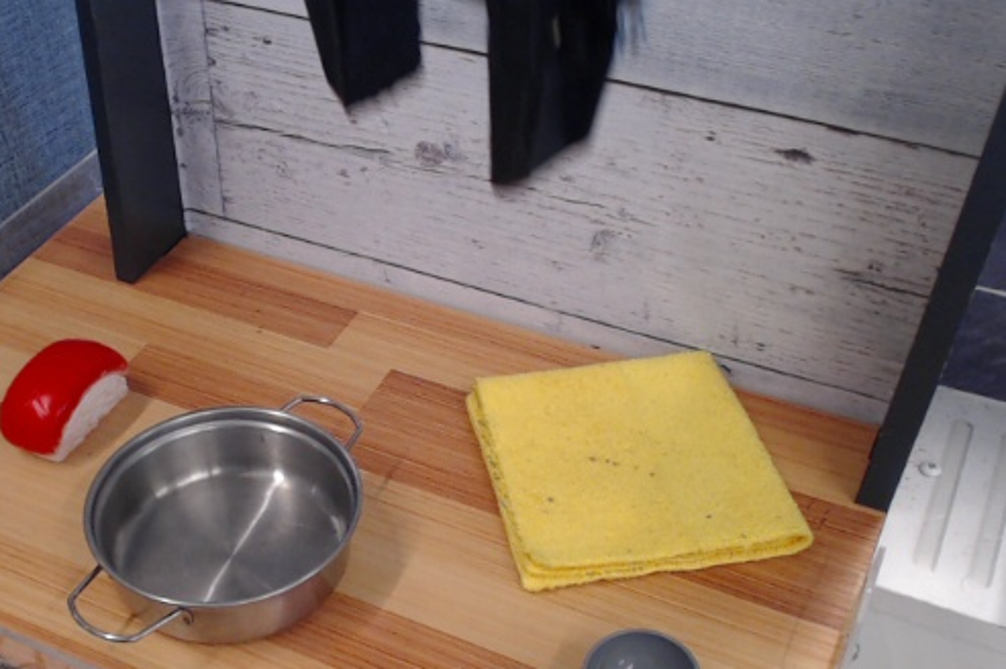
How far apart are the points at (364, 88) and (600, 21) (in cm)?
8.4
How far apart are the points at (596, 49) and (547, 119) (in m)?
0.030
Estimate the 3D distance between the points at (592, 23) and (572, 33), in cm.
0.6
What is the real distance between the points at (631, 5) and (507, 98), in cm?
3.2
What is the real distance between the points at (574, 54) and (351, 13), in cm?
6.6
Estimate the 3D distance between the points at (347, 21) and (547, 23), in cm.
6.9
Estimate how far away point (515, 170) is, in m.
0.278
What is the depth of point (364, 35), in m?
0.305
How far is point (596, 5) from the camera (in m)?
0.244
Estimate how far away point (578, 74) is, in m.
0.278
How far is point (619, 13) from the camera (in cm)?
24.3
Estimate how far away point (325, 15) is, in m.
0.297
